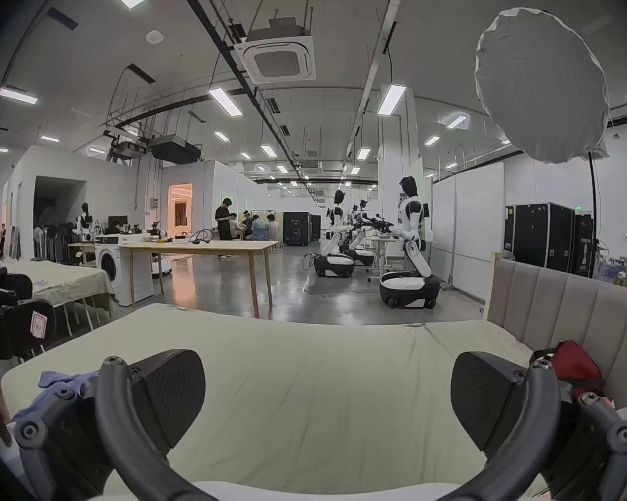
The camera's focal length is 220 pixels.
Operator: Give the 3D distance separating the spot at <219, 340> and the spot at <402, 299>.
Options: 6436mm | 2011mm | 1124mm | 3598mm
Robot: 2011mm
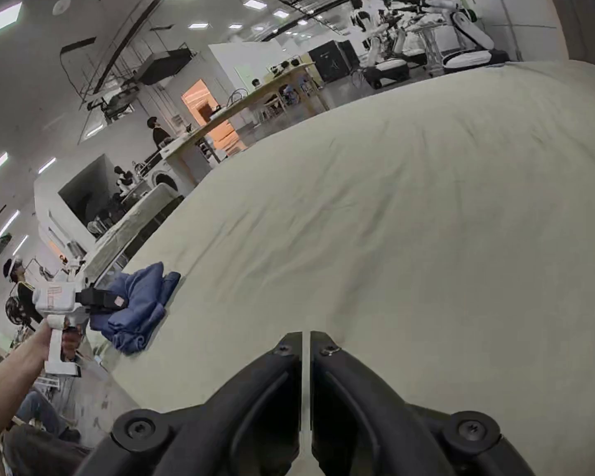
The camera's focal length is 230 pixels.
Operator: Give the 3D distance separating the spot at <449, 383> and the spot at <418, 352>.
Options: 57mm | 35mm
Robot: 35mm
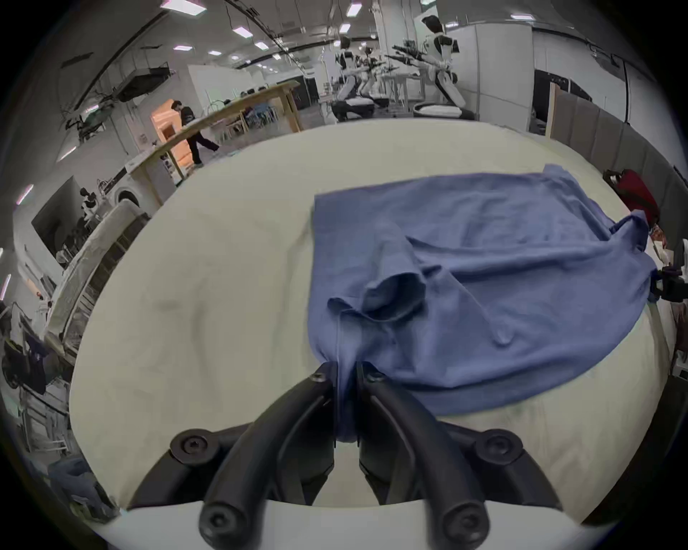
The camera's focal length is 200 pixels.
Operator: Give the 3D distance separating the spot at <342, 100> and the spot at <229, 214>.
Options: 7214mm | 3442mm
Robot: 3442mm
